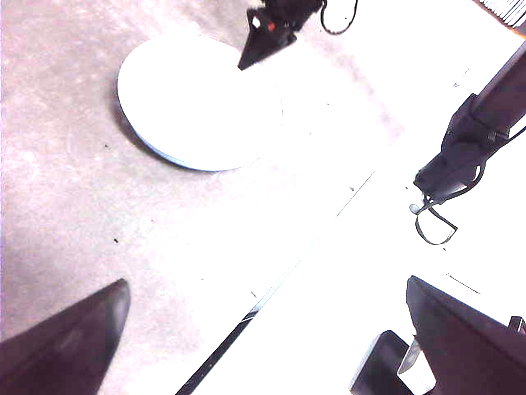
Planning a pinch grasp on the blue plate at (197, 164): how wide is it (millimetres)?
217 mm
